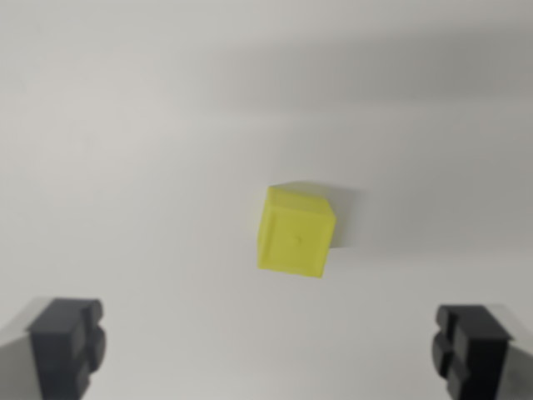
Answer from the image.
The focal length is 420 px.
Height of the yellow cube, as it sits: 51 millimeters
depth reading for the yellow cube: 333 millimeters
